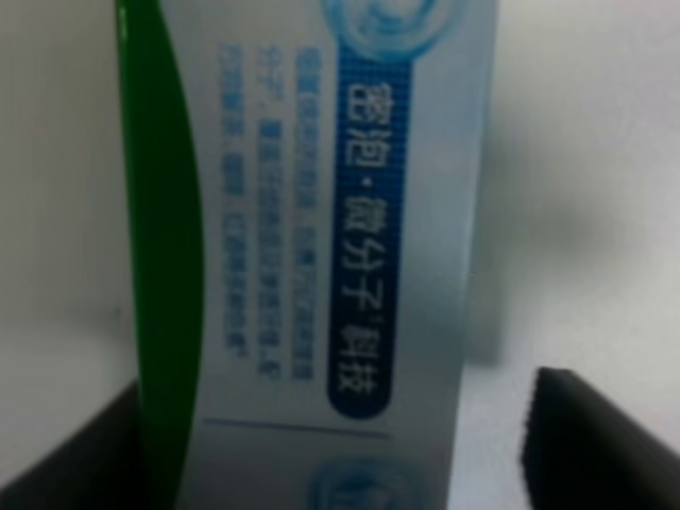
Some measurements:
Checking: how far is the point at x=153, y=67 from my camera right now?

Approximately 7.4 centimeters.

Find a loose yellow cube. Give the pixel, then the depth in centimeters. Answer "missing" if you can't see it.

missing

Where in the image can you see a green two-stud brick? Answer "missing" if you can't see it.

missing

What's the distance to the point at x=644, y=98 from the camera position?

Approximately 12.4 centimeters.

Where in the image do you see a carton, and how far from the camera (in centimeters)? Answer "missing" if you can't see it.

x=319, y=213, 7.7 centimeters

